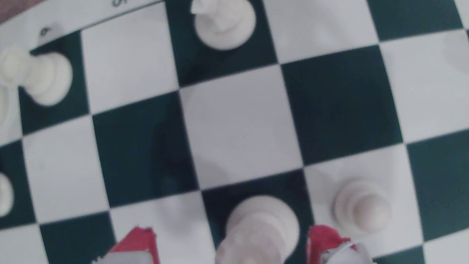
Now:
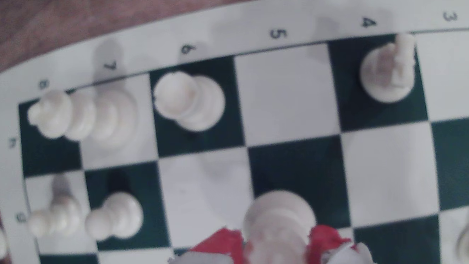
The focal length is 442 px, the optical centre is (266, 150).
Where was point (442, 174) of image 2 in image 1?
[301, 122]
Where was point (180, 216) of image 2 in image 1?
[42, 191]
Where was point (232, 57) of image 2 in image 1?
[80, 32]
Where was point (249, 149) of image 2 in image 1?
[93, 117]
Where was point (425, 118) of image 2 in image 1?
[274, 61]
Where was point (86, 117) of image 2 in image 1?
out of view
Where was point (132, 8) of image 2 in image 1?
[8, 4]
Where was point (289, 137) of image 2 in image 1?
[129, 100]
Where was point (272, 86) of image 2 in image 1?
[113, 51]
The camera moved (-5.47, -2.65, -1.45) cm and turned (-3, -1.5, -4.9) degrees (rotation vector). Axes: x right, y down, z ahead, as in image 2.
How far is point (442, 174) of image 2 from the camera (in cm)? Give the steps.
Match in image 1: (301, 122)
Lens distortion: too large to triangulate
Depth ≈ 16.7 cm
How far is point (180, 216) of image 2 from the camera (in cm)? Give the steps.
Match in image 1: (42, 191)
Lens distortion: too large to triangulate
Depth ≈ 17.7 cm
